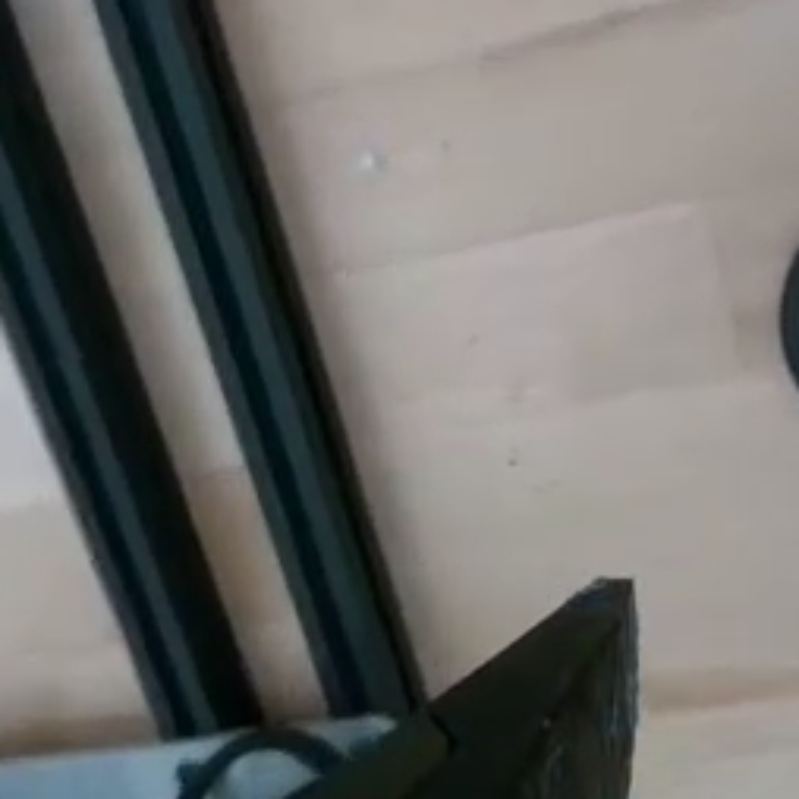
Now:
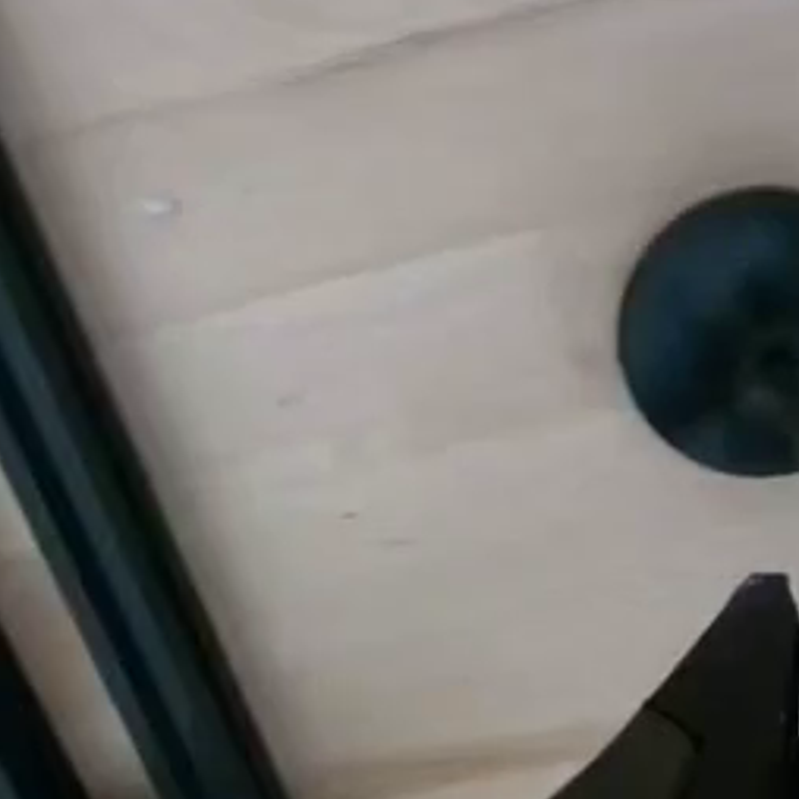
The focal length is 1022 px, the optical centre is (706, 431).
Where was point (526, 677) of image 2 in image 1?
[663, 622]
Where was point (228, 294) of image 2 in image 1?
[424, 244]
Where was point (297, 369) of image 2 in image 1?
[479, 317]
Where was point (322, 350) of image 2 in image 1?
[503, 300]
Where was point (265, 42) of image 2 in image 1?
[479, 17]
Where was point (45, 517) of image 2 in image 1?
[252, 434]
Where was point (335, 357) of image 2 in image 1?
[514, 307]
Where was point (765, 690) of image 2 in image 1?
on the gripper
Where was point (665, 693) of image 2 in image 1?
on the gripper
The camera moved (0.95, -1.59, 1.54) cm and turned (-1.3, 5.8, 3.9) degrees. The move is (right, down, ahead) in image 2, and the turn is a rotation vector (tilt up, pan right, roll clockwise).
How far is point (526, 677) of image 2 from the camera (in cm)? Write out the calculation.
In image 1: (663, 622)
Lens distortion: small
Without the rotation = (663, 622) rotated by (1.3, -5.8, -3.9) degrees = (571, 606)
Parallax in y = 606 - 677 = -71 px
Pixels from centre = 606 - 431 = 175 px
Depth = (focal length · move down - pixels from centre · move ahead) / parallax = (1022 · (-1.59) - 175 · 1.54) / (-71) = (-1624.98 - 269.5) / (-71) = -1894.48 / (-71) = 26.7 cm
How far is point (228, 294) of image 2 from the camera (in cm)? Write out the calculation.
In image 1: (424, 244)
Lens distortion: small
Without the rotation = (424, 244) rotated by (1.3, -5.8, -3.9) degrees = (294, 237)
Parallax in x = 294 - 228 = 66 px
Pixels from centre = 294 - 706 = -412 px
Depth = (focal length · move right - pixels from centre · move ahead) / parallax = (1022 · 0.95 - (-412) · 1.54) / 66 = (970.9 - (-634.48)) / 66 = 1605.38 / 66 = 24.3 cm
